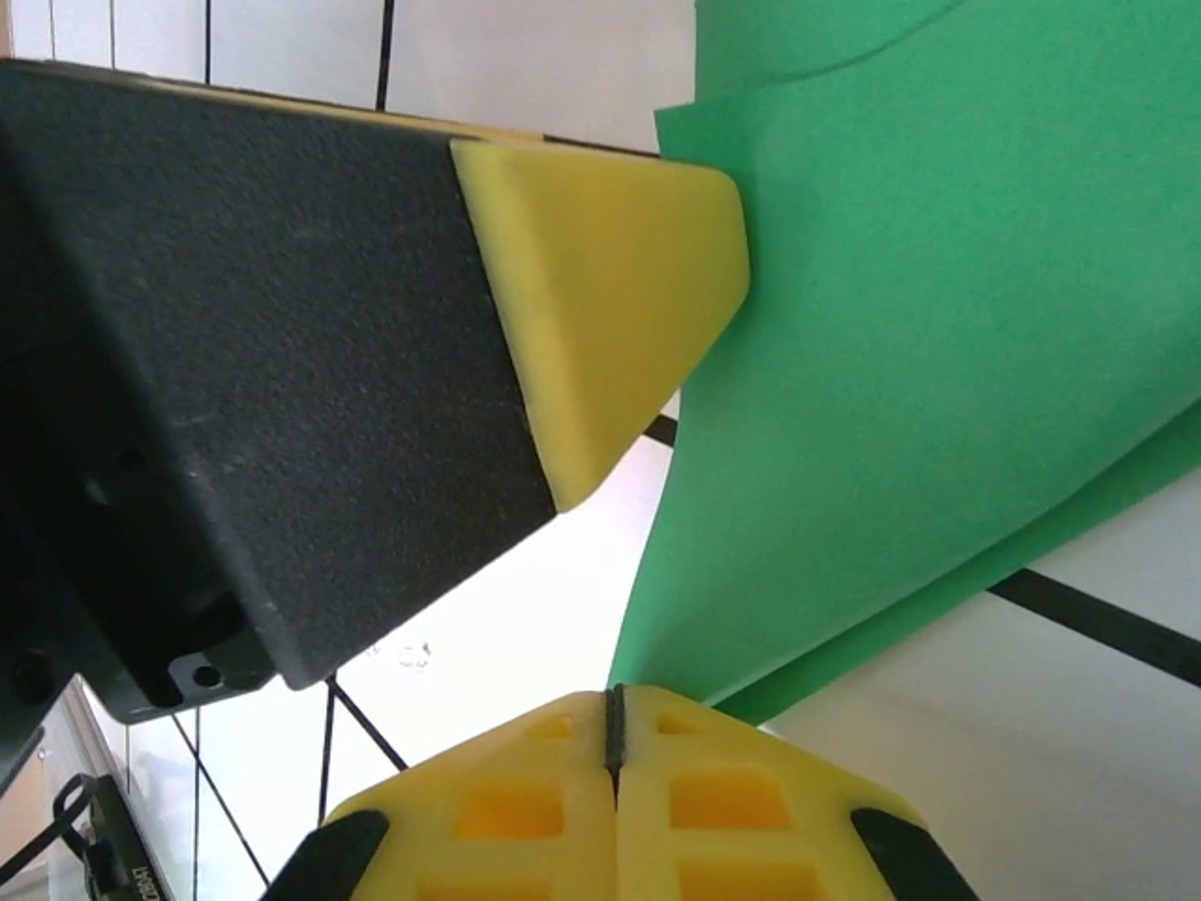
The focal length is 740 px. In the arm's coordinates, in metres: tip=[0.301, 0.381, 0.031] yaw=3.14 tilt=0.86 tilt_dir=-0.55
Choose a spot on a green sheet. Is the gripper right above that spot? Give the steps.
Green sheet: at (952, 376)
Spot straight below the gripper: (689, 699)
Gap right in the image ≈ 0.036 m
Gap up in the image ≈ 0.043 m
Image right, in the arm's axes = (cos(yaw), sin(yaw)) = (cos(3.14), sin(3.14)) = (-1.000, 0.002)
Image up, in the arm's axes = (-sin(yaw), cos(yaw)) = (-0.002, -1.000)
Move = gap right * image right + gap up * image up = 0.036 * (-1.000, 0.002) + 0.043 * (-0.002, -1.000) = (-0.036, -0.043) m
New position = tip + move = (0.301, 0.381) + (-0.036, -0.043) = (0.265, 0.338) m
Length of the move = sqrt((-0.036)^2 + (-0.043)^2) = 0.056 m
Lined up (within 0.02 m)? 0.056 >= 0.02, so no
